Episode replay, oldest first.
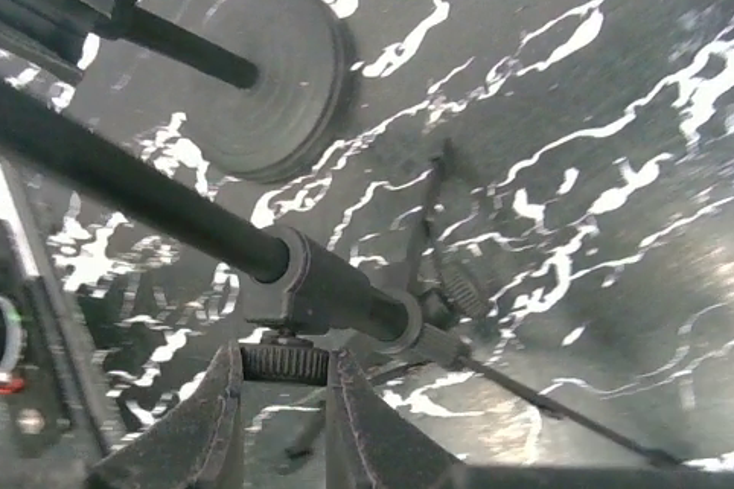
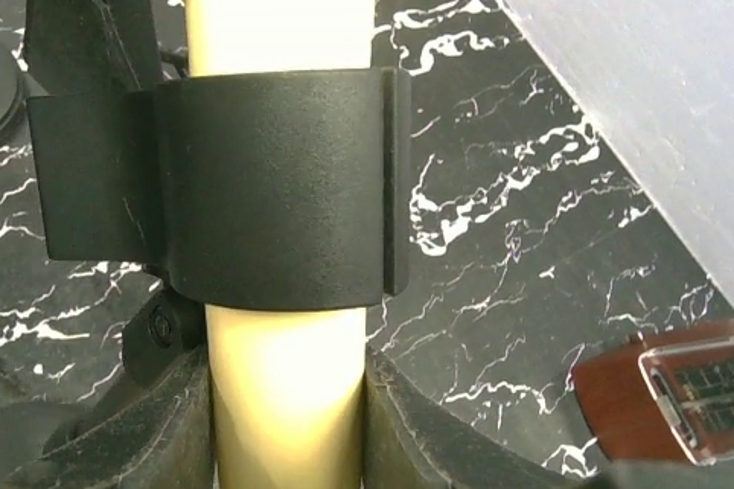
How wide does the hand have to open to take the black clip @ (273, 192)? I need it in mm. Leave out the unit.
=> 39
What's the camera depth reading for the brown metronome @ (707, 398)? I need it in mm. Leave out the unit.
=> 371
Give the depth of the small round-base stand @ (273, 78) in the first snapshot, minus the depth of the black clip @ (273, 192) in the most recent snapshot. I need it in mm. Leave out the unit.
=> 236
